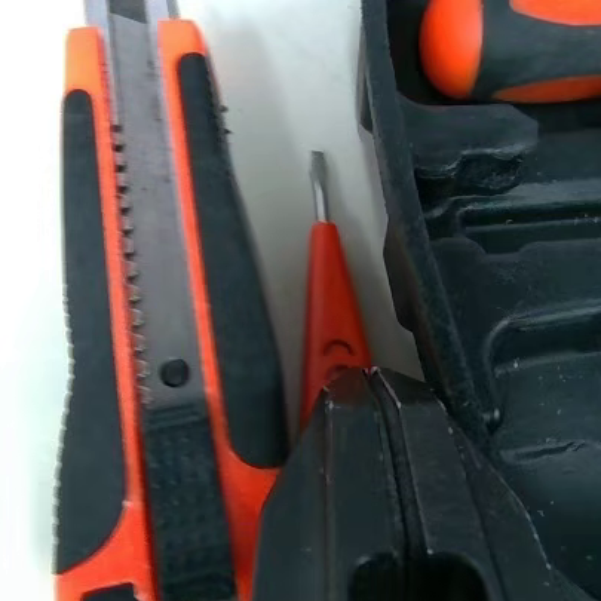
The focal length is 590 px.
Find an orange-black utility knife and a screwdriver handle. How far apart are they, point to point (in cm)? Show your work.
Orange-black utility knife: pixel (172, 434), depth ≈ 9.2 cm
Screwdriver handle: pixel (509, 51), depth ≈ 11.2 cm
Gap in the image plane ≈ 9.3 cm
Depth gap = 11.2 − 9.2 = 2.0 cm
Distance = √(gap in the image plane² + depth gap²) = √(9.3² + 2.0²) = 9.5 cm
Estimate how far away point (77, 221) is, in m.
0.10
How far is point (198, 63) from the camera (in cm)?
11.6
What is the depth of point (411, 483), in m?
0.07
